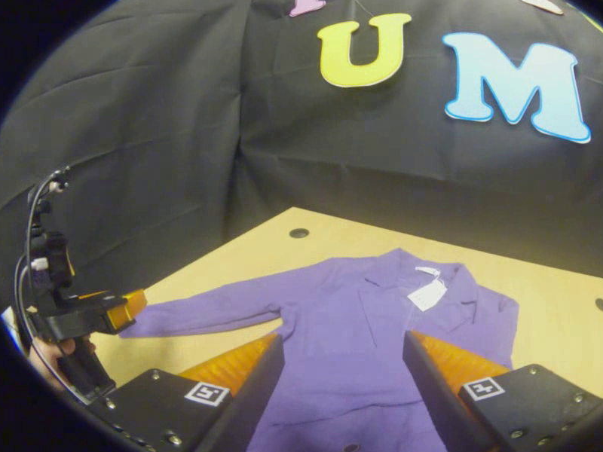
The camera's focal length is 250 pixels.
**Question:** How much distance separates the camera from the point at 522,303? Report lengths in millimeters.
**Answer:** 284 millimeters

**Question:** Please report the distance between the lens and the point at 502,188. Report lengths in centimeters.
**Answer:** 38.6 centimeters

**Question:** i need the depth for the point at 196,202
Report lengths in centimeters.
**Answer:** 91.1 centimeters

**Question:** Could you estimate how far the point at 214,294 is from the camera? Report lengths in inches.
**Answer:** 16.1 inches

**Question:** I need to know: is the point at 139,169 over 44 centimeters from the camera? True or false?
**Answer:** true

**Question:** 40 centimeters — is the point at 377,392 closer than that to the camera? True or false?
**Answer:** true

